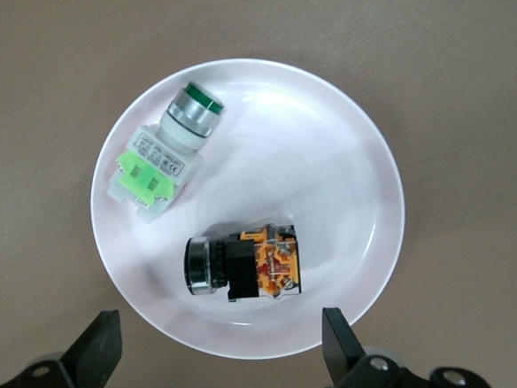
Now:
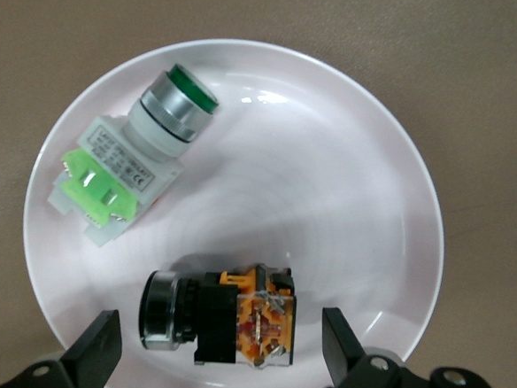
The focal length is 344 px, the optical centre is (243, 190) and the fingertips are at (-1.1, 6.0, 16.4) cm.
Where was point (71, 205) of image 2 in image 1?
[125, 195]
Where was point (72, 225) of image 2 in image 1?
[125, 211]
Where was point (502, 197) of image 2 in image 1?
[448, 149]
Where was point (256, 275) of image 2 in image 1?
[267, 231]
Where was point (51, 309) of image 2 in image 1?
[116, 274]
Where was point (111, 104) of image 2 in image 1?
[146, 116]
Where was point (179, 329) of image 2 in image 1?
[215, 277]
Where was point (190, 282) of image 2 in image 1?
[218, 242]
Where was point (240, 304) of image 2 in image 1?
[256, 251]
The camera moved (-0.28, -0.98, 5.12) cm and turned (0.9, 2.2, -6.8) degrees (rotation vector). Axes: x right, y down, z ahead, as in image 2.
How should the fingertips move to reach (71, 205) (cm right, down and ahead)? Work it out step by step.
Match in image 1: (125, 195)
Lens distortion: small
With the camera's turn undone = (125, 195) rotated by (-0.9, -2.2, 6.8) degrees = (110, 186)
Shift in x = 110 - 71 = 39 px
Pixels from centre = 110 - 243 = -133 px
Depth = (focal length * move right - pixels from centre * move ahead) / shift = (344 * (-0.28) - (-133) * 5.12) / 39 = (-96.32 - (-680.96)) / 39 = 584.64 / 39 = 15.0 cm
Right of the camera = (x - centre x) * depth / focal length = (71 - 243) * 15.0 / 344 = -7.5 cm
Down from the camera = (y - centre y) * depth / focal length = (205 - 190) * 15.0 / 344 = 0.7 cm
From the fingertips = (right, down, depth) - fingertips = (-7.5, 0.7, 15.0) - (-1.1, 6.0, 16.4) = (-6.4, -5.3, -1.4) cm
Between the fingers? no
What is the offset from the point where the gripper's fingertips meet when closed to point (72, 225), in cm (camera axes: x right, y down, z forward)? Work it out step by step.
Match in image 1: (125, 211)
Lens distortion: small
With the camera's turn undone = (125, 211) rotated by (-0.9, -2.2, 6.8) degrees = (108, 202)
Shift in x = 108 - 72 = 36 px
Pixels from centre = 108 - 243 = -135 px
Depth = (focal length * move right - pixels from centre * move ahead) / shift = (344 * (-0.28) - (-135) * 5.12) / 36 = (-96.32 - (-691.2)) / 36 = 594.88 / 36 = 16.5 cm
Right of the camera = (x - centre x) * depth / focal length = (72 - 243) * 16.5 / 344 = -8.2 cm
Down from the camera = (y - centre y) * depth / focal length = (225 - 190) * 16.5 / 344 = 1.7 cm
From the fingertips = (right, down, depth) - fingertips = (-8.2, 1.7, 16.5) - (-1.1, 6.0, 16.4) = (-7.1, -4.3, 0.1) cm
Between the fingers? no
